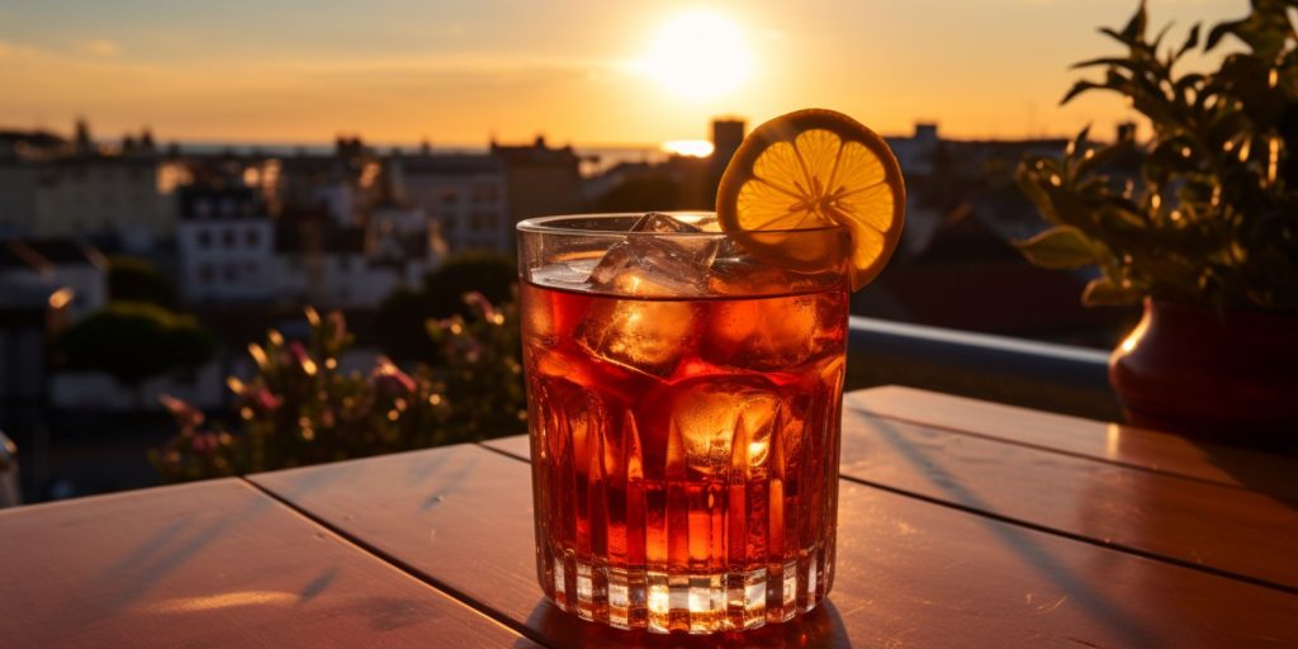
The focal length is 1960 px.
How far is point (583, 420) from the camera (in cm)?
49.4
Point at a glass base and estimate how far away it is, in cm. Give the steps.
Location: (688, 596)
Opposite edges: (550, 596), (825, 591)
Span in the image = √((825 − 550)² + (596 − 591)²) = 275 px
True span ≈ 6.7 cm
Distance = focal length × true span ÷ span in the image = 1960 × 6.7 ÷ 275 = 47.8 cm
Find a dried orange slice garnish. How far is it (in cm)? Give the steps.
Location: (814, 192)
Opposite edges: (721, 175), (905, 207)
Span in the image = √((905 − 721)² + (207 − 175)²) = 187 px
True span ≈ 4.7 cm
Distance = focal length × true span ÷ span in the image = 1960 × 4.7 ÷ 187 = 49.3 cm
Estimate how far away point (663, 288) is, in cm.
47.4
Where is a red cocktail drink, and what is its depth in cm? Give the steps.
Location: (683, 421)
Opposite edges: (652, 218), (710, 631)
Span in the image = √((710 − 652)² + (631 − 218)²) = 417 px
True span ≈ 10.3 cm
Distance = focal length × true span ÷ span in the image = 1960 × 10.3 ÷ 417 = 48.4 cm
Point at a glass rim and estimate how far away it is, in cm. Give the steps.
Location: (596, 216)
Opposite edges: (519, 223), (846, 228)
Span in the image = √((846 − 519)² + (228 − 223)²) = 327 px
True span ≈ 8.3 cm
Distance = focal length × true span ÷ span in the image = 1960 × 8.3 ÷ 327 = 49.7 cm
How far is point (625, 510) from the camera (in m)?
0.48
